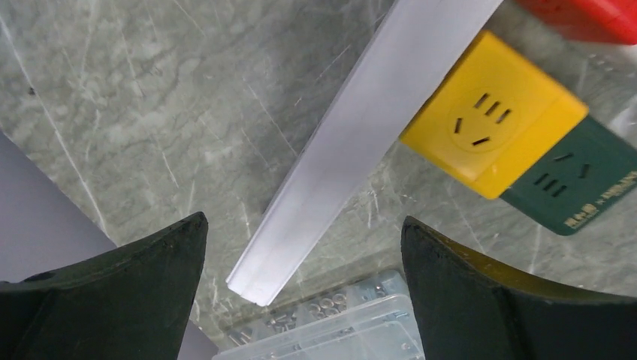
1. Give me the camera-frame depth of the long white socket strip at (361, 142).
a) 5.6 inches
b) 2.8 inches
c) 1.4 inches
a) 5.6 inches
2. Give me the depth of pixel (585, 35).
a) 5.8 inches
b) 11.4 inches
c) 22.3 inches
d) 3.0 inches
a) 5.8 inches
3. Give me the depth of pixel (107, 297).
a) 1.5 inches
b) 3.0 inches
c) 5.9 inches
b) 3.0 inches
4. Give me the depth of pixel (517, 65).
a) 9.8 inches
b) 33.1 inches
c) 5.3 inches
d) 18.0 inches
c) 5.3 inches
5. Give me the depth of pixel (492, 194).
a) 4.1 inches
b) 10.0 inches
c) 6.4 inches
c) 6.4 inches
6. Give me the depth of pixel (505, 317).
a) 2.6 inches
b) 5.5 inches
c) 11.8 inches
a) 2.6 inches
